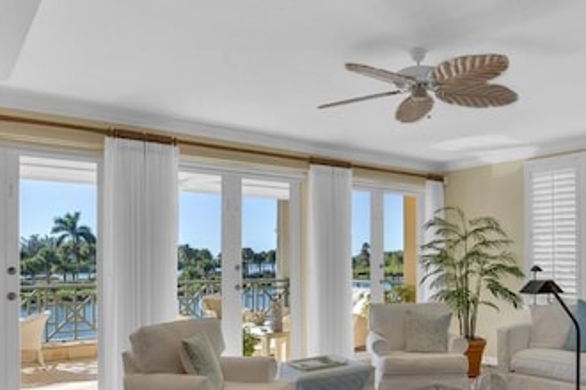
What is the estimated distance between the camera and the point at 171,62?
148 inches

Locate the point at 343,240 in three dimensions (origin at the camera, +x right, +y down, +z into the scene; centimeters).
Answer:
(55, 49, 602)

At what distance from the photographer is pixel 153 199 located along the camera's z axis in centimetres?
490

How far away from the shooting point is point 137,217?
4.82m

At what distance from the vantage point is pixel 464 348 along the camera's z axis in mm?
4639

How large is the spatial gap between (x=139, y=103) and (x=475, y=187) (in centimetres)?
399

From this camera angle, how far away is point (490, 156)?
6.41 m

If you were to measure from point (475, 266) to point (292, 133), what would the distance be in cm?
275

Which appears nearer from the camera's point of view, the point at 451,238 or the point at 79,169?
the point at 79,169

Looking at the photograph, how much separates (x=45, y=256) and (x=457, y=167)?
462 centimetres

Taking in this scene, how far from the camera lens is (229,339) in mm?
5343

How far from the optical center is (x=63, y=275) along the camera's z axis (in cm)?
479

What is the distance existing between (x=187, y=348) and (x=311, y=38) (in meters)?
1.98

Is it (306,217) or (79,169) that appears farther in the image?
(306,217)

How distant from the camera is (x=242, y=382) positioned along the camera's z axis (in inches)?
152

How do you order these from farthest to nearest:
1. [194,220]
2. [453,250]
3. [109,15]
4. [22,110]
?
1. [453,250]
2. [194,220]
3. [22,110]
4. [109,15]

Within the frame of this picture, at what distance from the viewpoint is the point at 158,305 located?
482 centimetres

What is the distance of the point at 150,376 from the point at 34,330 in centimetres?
166

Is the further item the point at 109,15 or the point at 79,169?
the point at 79,169

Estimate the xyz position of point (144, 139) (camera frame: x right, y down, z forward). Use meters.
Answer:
(-1.21, -0.44, 4.96)

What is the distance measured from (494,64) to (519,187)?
12.7 feet

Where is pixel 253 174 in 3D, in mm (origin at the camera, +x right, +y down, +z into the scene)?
(-379, -184, 5776)

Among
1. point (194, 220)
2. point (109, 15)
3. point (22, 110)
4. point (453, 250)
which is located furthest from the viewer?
point (453, 250)
